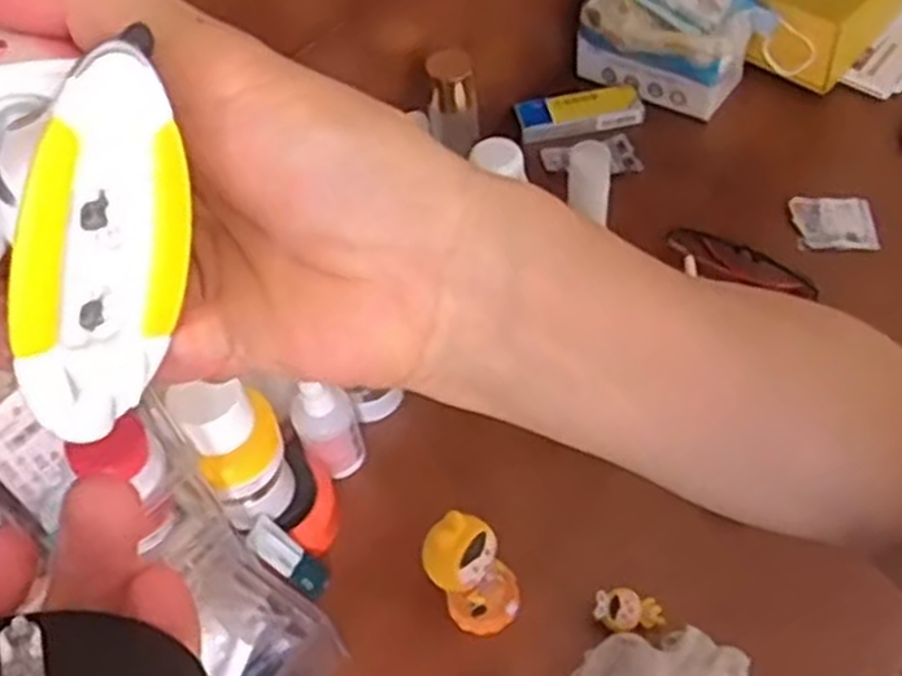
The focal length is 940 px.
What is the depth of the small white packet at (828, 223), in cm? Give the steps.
Endpoints: (790, 223), (875, 223)
Physical span ≈ 8.1 cm
Span in pixels = 875 − 790 = 85 px
Distance = focal length × physical span ÷ span in pixels = 940 × 8.1 ÷ 85 = 89.6 cm
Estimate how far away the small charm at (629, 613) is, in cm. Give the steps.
Endpoints: (592, 613), (664, 611)
Physical span ≈ 5.1 cm
Span in pixels = √((664 − 592)² + (613 − 611)²) = 72 px
Distance = focal length × physical span ÷ span in pixels = 940 × 5.1 ÷ 72 = 66.6 cm
